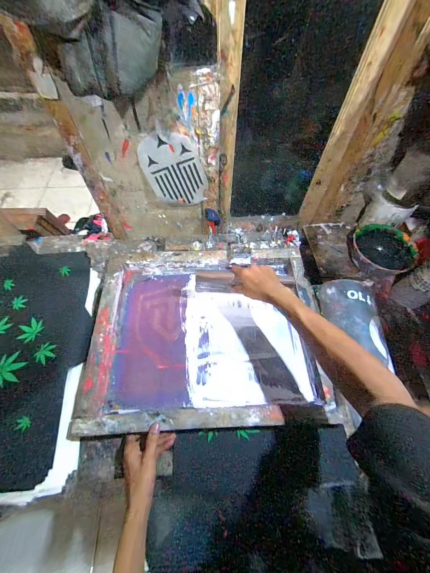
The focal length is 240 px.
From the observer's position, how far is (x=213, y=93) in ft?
1.730

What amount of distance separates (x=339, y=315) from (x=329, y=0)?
0.796 metres

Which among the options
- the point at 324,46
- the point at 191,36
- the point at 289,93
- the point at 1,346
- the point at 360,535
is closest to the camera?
the point at 360,535

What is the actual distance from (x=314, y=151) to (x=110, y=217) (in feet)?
2.405

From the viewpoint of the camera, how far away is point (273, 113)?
80.1 centimetres

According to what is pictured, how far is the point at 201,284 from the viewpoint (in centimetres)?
62.8

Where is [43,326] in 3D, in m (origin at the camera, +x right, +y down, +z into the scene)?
(-0.427, 0.100, 0.590)

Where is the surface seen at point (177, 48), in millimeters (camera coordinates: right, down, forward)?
(-74, -463, 461)

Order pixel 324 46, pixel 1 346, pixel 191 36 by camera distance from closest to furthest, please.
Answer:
pixel 191 36
pixel 1 346
pixel 324 46

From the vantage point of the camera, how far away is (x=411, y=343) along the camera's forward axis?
64.1 centimetres

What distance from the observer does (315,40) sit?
66.0 centimetres

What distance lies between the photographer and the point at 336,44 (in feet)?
2.124

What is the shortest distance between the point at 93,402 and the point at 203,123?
694 millimetres

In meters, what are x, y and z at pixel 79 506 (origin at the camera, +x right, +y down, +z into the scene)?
(-0.266, 0.432, 0.465)

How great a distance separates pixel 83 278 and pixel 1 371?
10.71 inches

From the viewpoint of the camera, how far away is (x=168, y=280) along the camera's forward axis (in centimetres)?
71.8

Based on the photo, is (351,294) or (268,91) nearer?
(351,294)

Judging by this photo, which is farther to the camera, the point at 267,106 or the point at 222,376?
the point at 267,106

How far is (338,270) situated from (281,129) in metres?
0.523

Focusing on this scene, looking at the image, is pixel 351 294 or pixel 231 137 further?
pixel 231 137

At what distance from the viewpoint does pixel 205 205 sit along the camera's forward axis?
778 mm

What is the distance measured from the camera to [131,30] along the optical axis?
1.109 ft

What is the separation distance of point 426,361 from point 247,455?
0.505m
